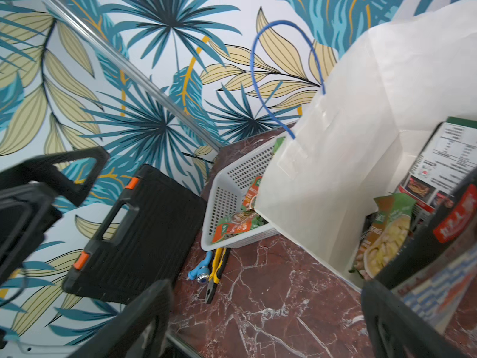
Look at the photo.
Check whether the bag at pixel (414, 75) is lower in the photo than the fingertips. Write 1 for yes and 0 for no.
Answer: 0.
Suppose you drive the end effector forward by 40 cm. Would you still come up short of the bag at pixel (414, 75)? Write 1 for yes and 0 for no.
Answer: 0
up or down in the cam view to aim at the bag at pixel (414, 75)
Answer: Up.
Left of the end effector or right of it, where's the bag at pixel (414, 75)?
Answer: Right.
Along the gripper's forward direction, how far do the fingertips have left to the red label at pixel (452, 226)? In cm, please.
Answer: 6.2 cm.
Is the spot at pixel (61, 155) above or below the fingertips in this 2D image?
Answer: Above.
